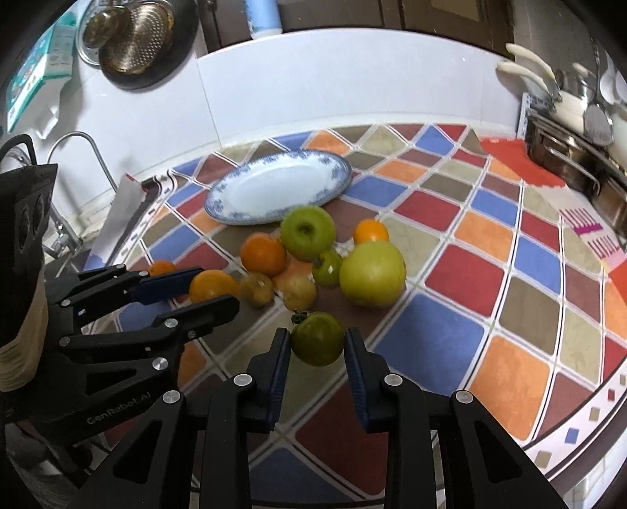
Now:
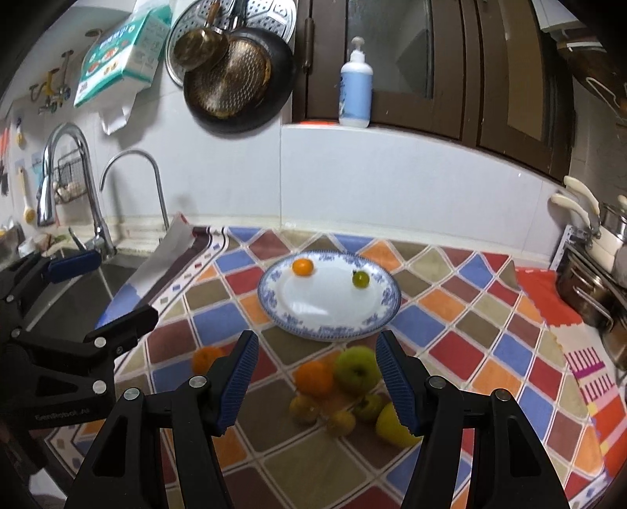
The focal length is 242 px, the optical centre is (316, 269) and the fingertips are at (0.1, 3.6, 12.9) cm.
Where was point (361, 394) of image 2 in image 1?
[315, 254]
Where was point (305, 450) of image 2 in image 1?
[267, 339]
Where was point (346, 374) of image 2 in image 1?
[292, 236]
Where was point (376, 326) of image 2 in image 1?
[327, 197]
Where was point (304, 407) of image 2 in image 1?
[252, 284]
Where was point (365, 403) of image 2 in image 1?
[321, 262]
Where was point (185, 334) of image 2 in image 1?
[144, 268]
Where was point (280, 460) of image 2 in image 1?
[242, 357]
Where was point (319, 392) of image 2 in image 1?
[269, 266]
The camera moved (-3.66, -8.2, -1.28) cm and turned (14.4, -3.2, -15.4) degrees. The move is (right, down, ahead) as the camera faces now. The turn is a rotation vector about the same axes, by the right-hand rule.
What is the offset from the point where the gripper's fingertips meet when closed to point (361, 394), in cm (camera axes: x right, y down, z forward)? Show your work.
Match in image 1: (315, 254)
Lens distortion: too large to triangulate
Estimated depth ≈ 21.5 cm
Right of the camera ≈ 4.5 cm
Down from the camera ≈ 12.5 cm
From the fingertips = (right, down, depth) − fingertips = (4.5, 12.5, 21.5) − (0.1, 3.6, 12.9) = (4.4, 8.9, 8.6) cm
Would closing now pinch that exact spot? no
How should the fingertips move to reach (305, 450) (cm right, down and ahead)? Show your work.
Match in image 1: (267, 339)
Lens distortion: too large to triangulate
Estimated depth ≈ 17.8 cm
Right of the camera ≈ -1.1 cm
Down from the camera ≈ 16.8 cm
From the fingertips = (right, down, depth) − fingertips = (-1.1, 16.8, 17.8) − (0.1, 3.6, 12.9) = (-1.2, 13.2, 4.9) cm
Would closing now pinch that exact spot? no
